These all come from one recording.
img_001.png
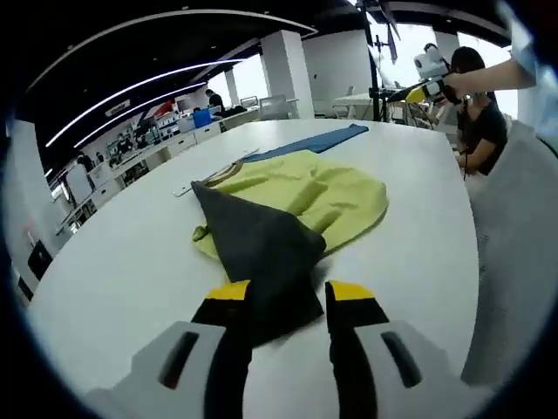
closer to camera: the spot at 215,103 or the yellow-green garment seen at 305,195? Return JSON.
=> {"result": "yellow-green garment seen at 305,195"}
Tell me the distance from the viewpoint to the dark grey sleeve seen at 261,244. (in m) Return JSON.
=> {"result_m": 0.171}
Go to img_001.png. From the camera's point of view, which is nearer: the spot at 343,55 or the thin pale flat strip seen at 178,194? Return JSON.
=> {"result": "thin pale flat strip seen at 178,194"}
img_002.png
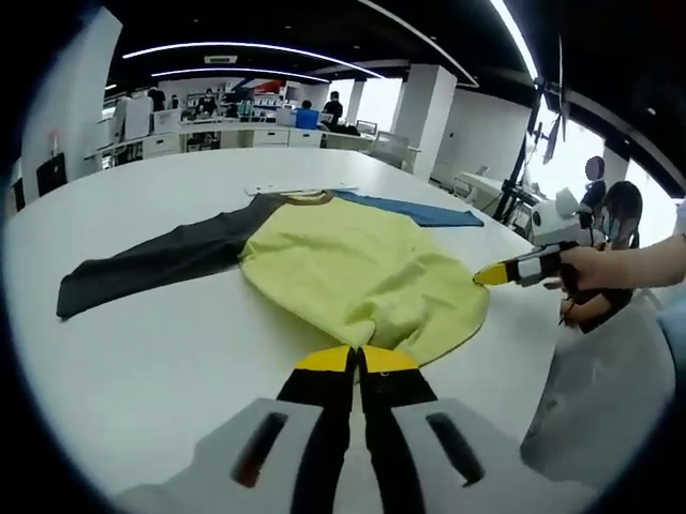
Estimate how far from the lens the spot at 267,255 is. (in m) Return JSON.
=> {"result_m": 0.263}
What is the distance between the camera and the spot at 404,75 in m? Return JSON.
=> {"result_m": 4.056}
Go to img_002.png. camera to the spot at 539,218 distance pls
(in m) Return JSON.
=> {"result_m": 0.233}
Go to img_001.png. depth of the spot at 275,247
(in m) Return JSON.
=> {"result_m": 0.167}
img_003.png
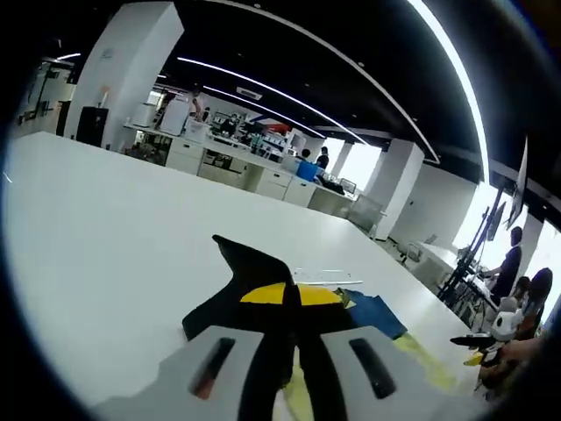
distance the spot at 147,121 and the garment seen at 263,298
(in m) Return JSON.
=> {"result_m": 2.252}
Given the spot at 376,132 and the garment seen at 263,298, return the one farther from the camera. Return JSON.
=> {"result": "spot at 376,132"}
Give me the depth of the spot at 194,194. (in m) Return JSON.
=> {"result_m": 0.602}
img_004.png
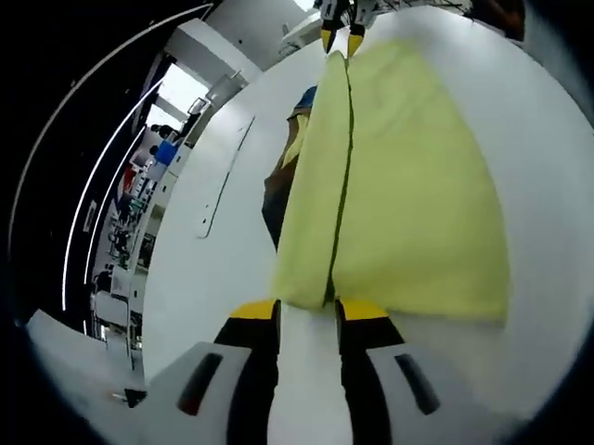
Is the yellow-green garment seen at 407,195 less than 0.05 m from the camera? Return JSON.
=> {"result": false}
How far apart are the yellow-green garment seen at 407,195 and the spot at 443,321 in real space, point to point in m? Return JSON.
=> {"result_m": 0.084}
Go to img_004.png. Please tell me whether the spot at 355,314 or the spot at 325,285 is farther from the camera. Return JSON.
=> {"result": "spot at 325,285"}
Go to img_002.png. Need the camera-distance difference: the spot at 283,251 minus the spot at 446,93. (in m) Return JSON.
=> {"result_m": -3.051}
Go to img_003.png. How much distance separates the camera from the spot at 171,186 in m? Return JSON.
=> {"result_m": 0.571}
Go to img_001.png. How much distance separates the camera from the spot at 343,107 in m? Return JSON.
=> {"result_m": 2.693}
